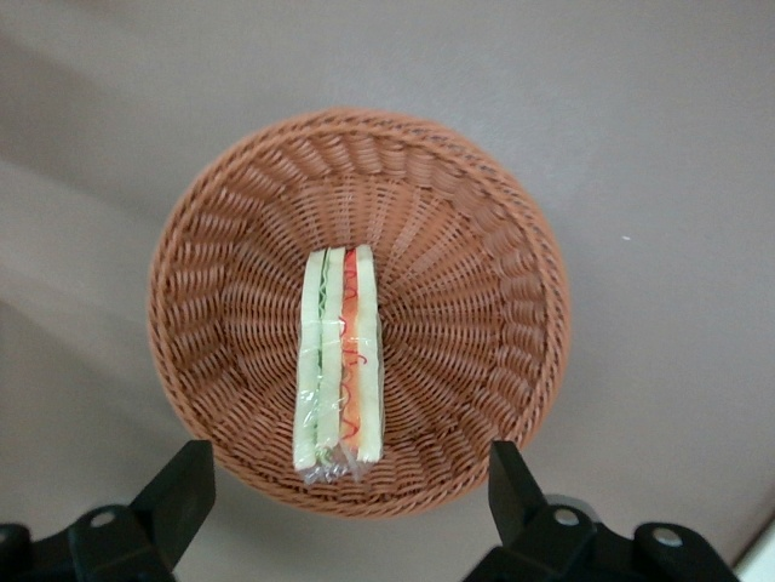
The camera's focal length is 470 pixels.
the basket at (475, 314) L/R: right
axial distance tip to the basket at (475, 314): 204 mm
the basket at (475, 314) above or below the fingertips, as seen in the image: above
